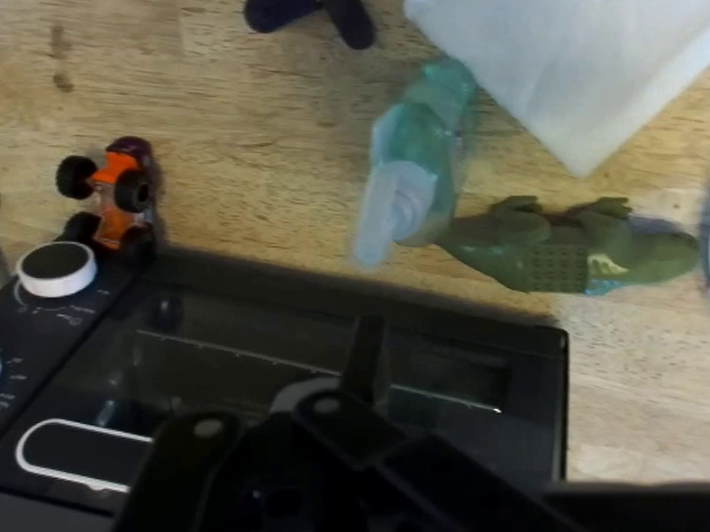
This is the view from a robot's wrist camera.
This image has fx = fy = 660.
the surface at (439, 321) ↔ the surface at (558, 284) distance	3.3 inches.
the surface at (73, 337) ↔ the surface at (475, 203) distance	10.0 inches.
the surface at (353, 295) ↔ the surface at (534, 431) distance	5.8 inches.
